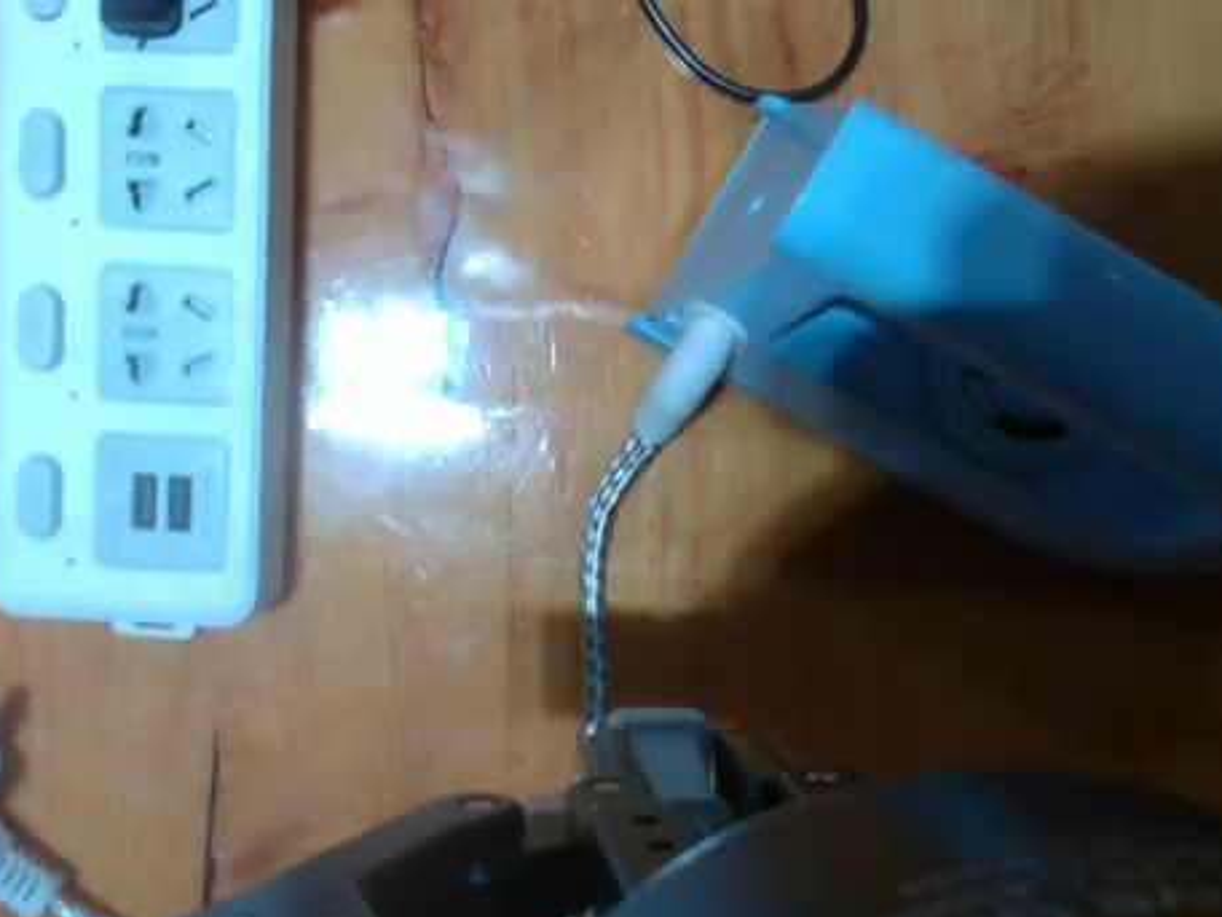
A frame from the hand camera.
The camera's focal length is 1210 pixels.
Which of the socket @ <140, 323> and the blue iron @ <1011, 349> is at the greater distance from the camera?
the socket
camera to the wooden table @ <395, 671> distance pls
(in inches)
approx. 13in
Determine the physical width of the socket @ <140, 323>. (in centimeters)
approx. 3cm
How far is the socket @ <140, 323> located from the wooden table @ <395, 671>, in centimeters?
approx. 12cm
